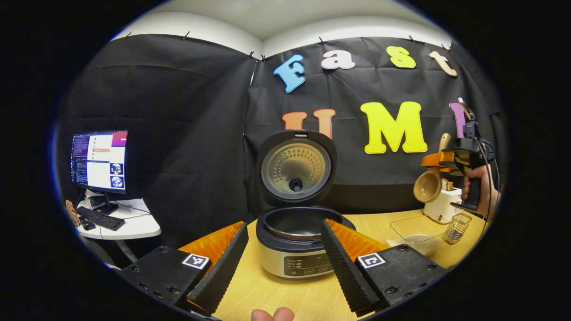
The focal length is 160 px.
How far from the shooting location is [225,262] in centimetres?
7.3

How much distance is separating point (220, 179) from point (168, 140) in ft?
1.343

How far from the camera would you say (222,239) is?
10.3 cm

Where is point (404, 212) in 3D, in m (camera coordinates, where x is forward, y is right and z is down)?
(0.546, 0.605, 0.299)

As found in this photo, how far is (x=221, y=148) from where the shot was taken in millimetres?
860

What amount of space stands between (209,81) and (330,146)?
2.881 feet

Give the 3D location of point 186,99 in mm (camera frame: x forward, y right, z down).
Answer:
(658, -567, -395)

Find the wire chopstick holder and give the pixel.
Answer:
(457, 227)

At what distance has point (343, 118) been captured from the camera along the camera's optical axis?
715 millimetres

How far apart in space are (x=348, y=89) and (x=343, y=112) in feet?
0.537

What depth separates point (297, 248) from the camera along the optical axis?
0.691 ft

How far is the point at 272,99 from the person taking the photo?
94.5 cm

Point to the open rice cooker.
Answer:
[295, 244]

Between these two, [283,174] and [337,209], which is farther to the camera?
[337,209]

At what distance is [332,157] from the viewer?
38.5cm

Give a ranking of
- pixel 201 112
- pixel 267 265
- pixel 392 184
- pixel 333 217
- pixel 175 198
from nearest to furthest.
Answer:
pixel 267 265
pixel 333 217
pixel 392 184
pixel 175 198
pixel 201 112

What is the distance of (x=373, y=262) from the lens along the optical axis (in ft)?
0.180

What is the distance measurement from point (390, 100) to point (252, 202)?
1062mm

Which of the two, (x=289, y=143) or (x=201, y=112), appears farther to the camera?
(x=201, y=112)
